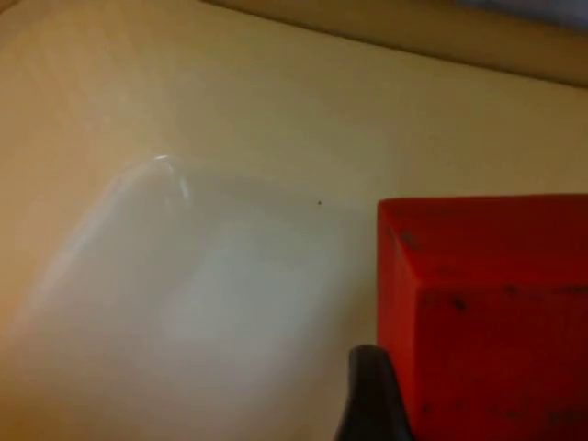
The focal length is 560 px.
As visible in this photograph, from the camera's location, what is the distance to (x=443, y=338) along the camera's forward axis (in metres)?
0.090

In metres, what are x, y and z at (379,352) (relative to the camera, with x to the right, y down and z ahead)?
(0.017, 0.023, 0.111)

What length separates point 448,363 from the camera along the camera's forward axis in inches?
3.54

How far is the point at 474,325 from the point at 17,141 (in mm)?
264

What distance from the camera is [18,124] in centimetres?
28.1

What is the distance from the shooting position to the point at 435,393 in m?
0.090

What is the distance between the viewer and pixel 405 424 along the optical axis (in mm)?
82

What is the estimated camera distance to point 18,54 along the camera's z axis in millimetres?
269

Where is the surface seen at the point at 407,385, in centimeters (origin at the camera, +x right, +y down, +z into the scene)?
(1.9, 2.5, 9.4)

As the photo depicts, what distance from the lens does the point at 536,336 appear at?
0.087 m

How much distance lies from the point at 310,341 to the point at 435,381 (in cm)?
20.2

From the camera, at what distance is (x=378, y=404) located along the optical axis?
0.089 m

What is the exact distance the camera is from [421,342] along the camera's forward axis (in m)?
0.090

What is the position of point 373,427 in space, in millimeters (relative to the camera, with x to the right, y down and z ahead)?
(12, 28, 81)
